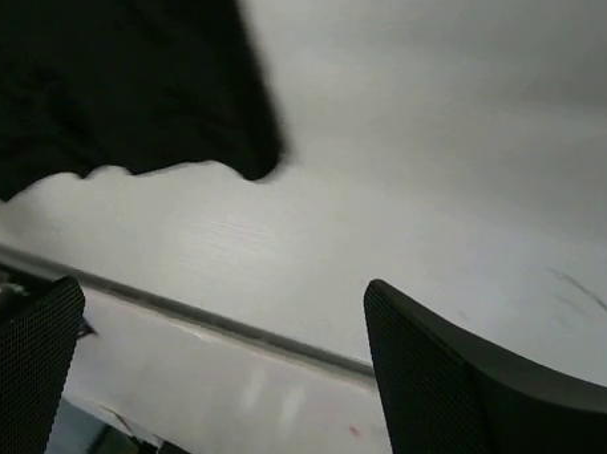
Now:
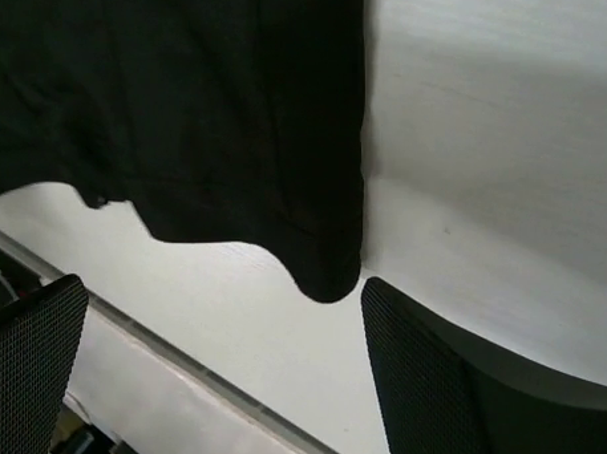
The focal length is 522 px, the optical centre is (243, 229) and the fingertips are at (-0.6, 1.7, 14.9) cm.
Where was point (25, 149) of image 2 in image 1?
[24, 149]
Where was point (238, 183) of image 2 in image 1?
[184, 111]
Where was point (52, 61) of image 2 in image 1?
[31, 57]
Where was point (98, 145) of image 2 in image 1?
[78, 118]
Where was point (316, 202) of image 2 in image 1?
[237, 103]
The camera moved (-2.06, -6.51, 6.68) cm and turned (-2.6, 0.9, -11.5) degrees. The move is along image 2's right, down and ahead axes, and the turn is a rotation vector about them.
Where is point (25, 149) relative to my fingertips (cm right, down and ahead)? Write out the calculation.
In image 1: (24, 149)
Lens distortion: small
With the camera's turn undone = (24, 149) rotated by (2.6, -0.9, 11.5) degrees = (35, 80)
Shift in y = 80 - 149 = -69 px
Pixels from centre = 80 - 229 = -149 px
Depth = (focal length * move down - pixels from centre * move ahead) / shift = (522 * (-6.51) - (-149) * 6.68) / (-69) = (-3398.22 - (-995.32)) / (-69) = -2402.9 / (-69) = 34.8 cm
Right of the camera = (x - centre x) * depth / focal length = (25 - 243) * 34.8 / 522 = -14.5 cm
Down from the camera = (y - centre y) * depth / focal length = (149 - 229) * 34.8 / 522 = -5.3 cm
Offset = (right, down, depth) - fingertips = (-14.5, -5.3, 34.8) - (-0.6, 1.7, 14.9) = (-13.9, -7.0, 19.9) cm
Is that point where the fingertips would close? no
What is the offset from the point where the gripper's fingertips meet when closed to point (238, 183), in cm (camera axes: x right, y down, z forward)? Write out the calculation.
In image 1: (184, 111)
Lens distortion: small
With the camera's turn undone = (184, 111) rotated by (2.6, -0.9, 11.5) degrees = (202, 75)
Shift in y = 75 - 183 = -108 px
Pixels from centre = 75 - 229 = -154 px
Depth = (focal length * move down - pixels from centre * move ahead) / shift = (522 * (-6.51) - (-154) * 6.68) / (-108) = (-3398.22 - (-1028.72)) / (-108) = -2369.5 / (-108) = 21.9 cm
Right of the camera = (x - centre x) * depth / focal length = (238 - 243) * 21.9 / 522 = -0.2 cm
Down from the camera = (y - centre y) * depth / focal length = (183 - 229) * 21.9 / 522 = -1.9 cm
Offset = (right, down, depth) - fingertips = (-0.2, -1.9, 21.9) - (-0.6, 1.7, 14.9) = (0.4, -3.6, 7.0) cm
Is that point where the fingertips would close? no
